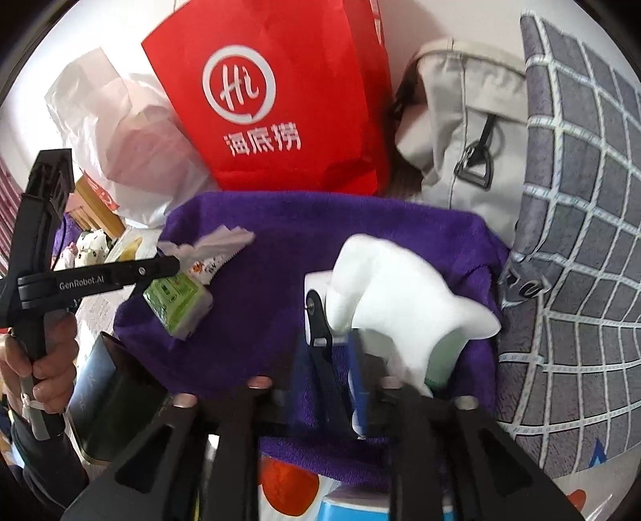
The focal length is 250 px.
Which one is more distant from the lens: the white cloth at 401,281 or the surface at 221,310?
the surface at 221,310
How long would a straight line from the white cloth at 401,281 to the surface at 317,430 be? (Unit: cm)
approximately 10.6 centimetres
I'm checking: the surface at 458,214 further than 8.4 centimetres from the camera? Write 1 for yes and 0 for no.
1
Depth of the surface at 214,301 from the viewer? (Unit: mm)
approximately 223 millimetres
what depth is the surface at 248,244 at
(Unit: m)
approximately 0.256 metres
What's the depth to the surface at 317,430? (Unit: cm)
approximately 13.3 centimetres
